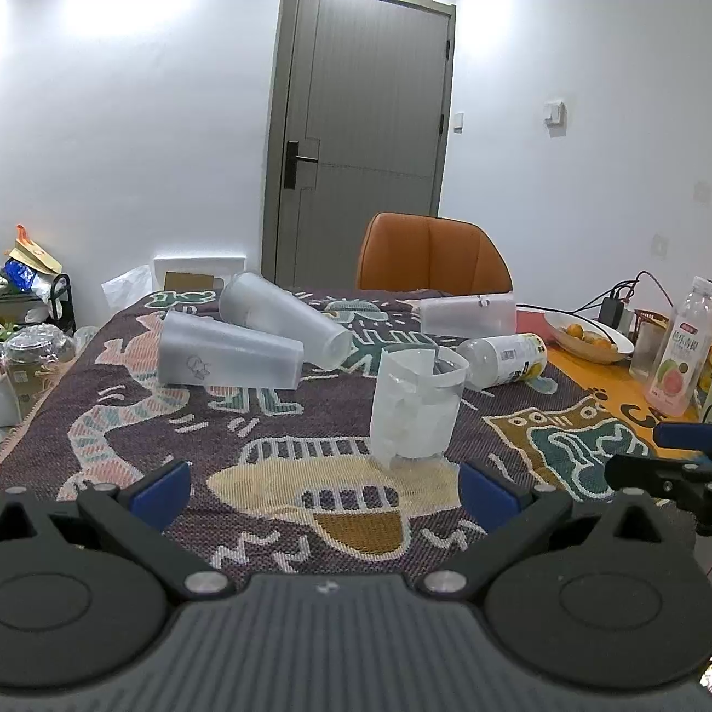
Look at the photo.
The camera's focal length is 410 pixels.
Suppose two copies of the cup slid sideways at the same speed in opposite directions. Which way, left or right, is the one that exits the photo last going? right
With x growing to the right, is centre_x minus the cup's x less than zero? no
